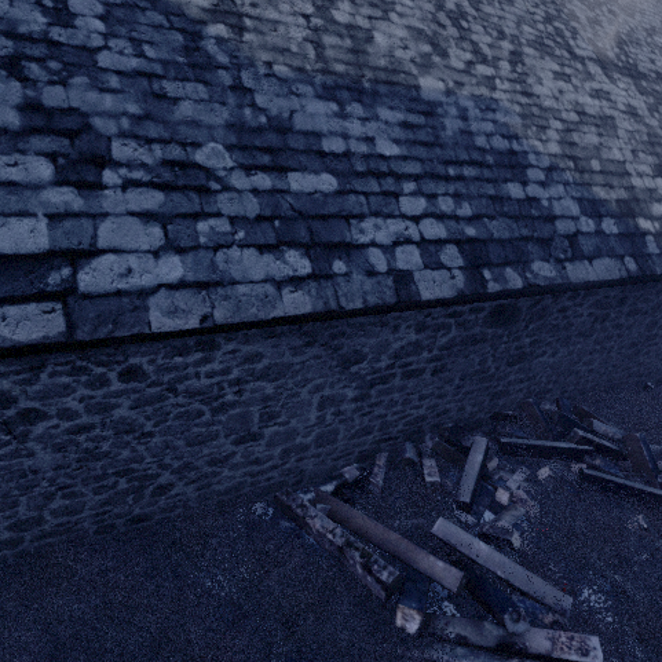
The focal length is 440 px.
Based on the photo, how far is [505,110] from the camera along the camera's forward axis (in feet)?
20.5

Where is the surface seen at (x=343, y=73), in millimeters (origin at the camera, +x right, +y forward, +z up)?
(117, 5009, 2873)

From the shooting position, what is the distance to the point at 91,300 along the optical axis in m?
3.12

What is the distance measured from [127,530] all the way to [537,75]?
27.1ft

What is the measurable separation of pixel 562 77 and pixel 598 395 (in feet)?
18.3

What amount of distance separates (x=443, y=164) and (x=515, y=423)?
431 cm

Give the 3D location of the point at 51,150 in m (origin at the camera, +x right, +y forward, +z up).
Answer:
(-2.17, 3.30, 1.40)

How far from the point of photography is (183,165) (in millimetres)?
3787

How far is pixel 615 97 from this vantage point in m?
7.90

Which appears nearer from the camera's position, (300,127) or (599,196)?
(300,127)

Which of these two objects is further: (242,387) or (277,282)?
(242,387)

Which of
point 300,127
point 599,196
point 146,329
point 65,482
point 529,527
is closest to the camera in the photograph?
point 146,329

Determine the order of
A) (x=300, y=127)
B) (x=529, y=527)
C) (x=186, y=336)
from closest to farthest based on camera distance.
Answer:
(x=186, y=336), (x=300, y=127), (x=529, y=527)

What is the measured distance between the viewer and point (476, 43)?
6.39 metres

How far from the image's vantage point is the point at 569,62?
7.51 metres

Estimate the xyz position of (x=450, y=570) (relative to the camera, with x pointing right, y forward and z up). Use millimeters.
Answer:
(1162, 4384, -2364)

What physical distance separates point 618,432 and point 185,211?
23.8 feet

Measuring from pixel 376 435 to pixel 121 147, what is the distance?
435cm

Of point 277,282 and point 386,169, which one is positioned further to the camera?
point 386,169

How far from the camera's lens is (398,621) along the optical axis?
159 inches

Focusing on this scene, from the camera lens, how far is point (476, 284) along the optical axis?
5020 millimetres

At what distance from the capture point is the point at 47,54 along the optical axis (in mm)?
3492

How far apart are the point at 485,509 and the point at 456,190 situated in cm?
409
